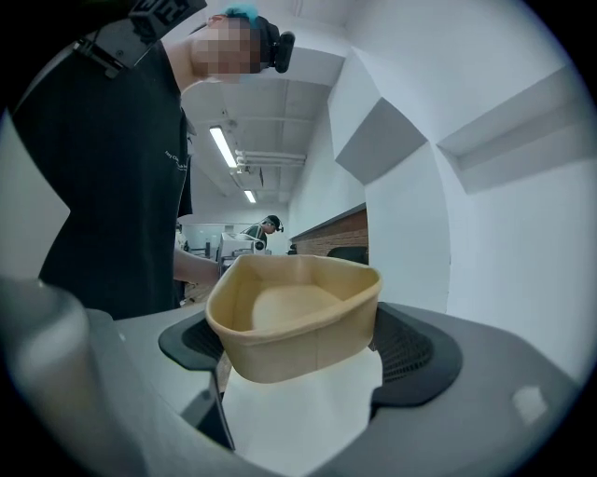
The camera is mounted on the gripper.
| camera range gap pixel [198, 138] over pixel [381, 165] | 1.50 m |
| camera-nearest of pixel [417, 262] and pixel [260, 120] | pixel [417, 262] |
| foreground pick, pixel [331, 241] vs pixel [270, 268] | pixel [270, 268] |
| depth at pixel [238, 209] | 4.68 m |
| pixel [417, 262] → pixel [270, 268] length | 0.48 m |
